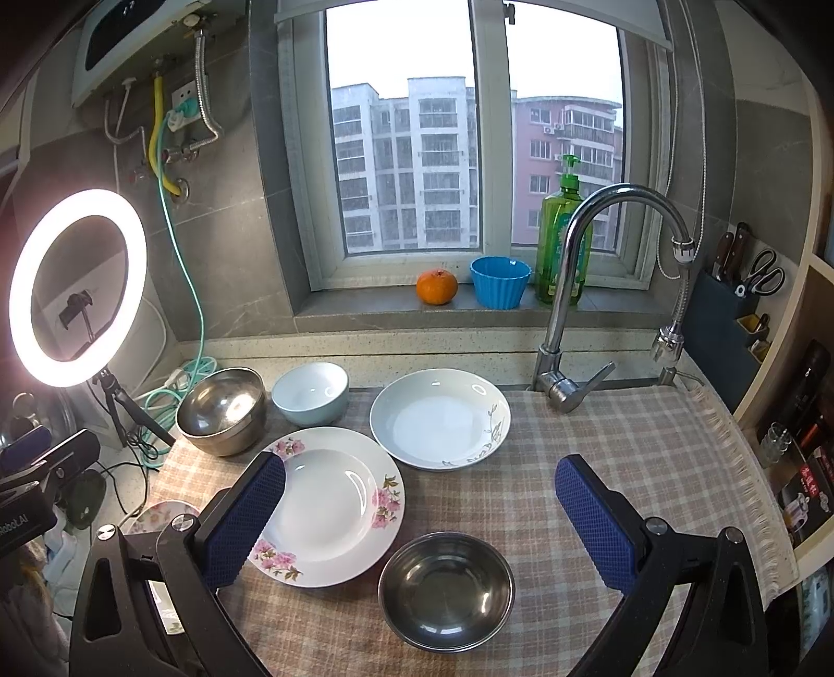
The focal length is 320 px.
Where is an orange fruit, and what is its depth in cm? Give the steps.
Position in the image: (437, 286)
Edges: (415, 286), (457, 286)
Apparent span = 457 - 415 = 42 px
True span ~ 7.7 cm
Distance = focal length * true span / apparent span = 320 * 7.7 / 42 = 58.7 cm
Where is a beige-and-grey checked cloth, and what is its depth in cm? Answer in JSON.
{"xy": [599, 431], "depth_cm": 39.7}
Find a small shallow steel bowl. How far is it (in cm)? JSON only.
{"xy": [445, 591], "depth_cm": 24.1}
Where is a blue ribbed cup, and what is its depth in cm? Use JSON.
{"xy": [499, 280], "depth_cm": 52.1}
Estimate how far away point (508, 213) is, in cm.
57.7
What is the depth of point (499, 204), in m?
0.567
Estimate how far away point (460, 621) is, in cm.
21.6
